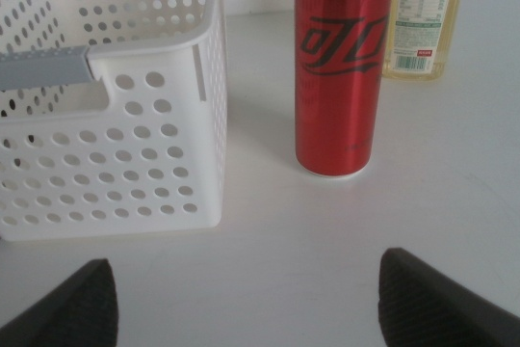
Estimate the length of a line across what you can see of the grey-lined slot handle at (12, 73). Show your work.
Real size ≈ 1.7 cm
Endpoints: (10, 53), (14, 88)
Apparent size = √((14 - 10)² + (88 - 53)²) = 35 px
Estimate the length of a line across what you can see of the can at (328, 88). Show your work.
Real size ≈ 5.3 cm
Endpoints: (295, 88), (378, 88)
Apparent size = 378 - 295 = 83 px
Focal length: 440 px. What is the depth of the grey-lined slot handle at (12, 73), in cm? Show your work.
Distance from the camera = focal length × real size / apparent size = 440 × 1.7 / 35 = 21.4 cm
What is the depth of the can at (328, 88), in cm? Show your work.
Distance from the camera = focal length × real size / apparent size = 440 × 5.3 / 83 = 28.1 cm
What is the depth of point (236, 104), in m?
0.428
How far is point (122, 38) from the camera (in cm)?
46.2
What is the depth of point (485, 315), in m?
0.082
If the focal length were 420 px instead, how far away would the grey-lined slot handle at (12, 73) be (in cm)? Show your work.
Distance from the camera = focal length × real size / apparent size = 420 × 1.7 / 35 = 20.4 cm
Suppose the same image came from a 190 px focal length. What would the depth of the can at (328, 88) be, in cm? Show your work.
Distance from the camera = focal length × real size / apparent size = 190 × 5.3 / 83 = 12.1 cm
